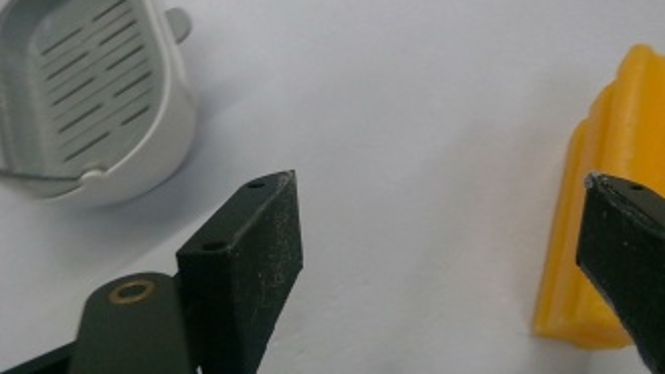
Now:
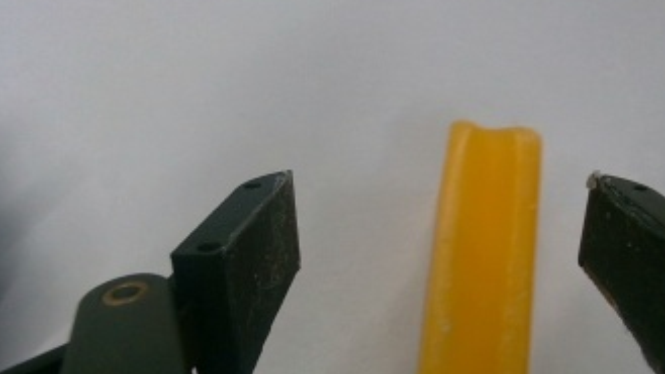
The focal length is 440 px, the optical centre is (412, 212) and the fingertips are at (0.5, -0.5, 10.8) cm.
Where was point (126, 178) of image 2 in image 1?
[302, 85]
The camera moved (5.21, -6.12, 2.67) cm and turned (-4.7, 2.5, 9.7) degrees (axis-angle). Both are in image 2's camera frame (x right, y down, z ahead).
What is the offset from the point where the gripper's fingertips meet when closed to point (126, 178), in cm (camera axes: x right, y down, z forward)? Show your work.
In image 1: (302, 85)
Lens distortion: small
With the camera's turn undone = (302, 85) rotated by (4.7, -2.5, -9.7) degrees = (254, 66)
Shift in x = 254 - 126 = 128 px
Pixels from centre = 254 - 412 = -158 px
Depth = (focal length * move right - pixels from centre * move ahead) / shift = (440 * 5.21 - (-158) * 2.67) / 128 = (2292.4 - (-421.86)) / 128 = 2714.26 / 128 = 21.2 cm
Right of the camera = (x - centre x) * depth / focal length = (126 - 412) * 21.2 / 440 = -13.8 cm
Down from the camera = (y - centre y) * depth / focal length = (178 - 212) * 21.2 / 440 = -1.6 cm
Offset = (right, down, depth) - fingertips = (-13.8, -1.6, 21.2) - (0.5, -0.5, 10.8) = (-14.3, -1.1, 10.4) cm
Between the fingers? no
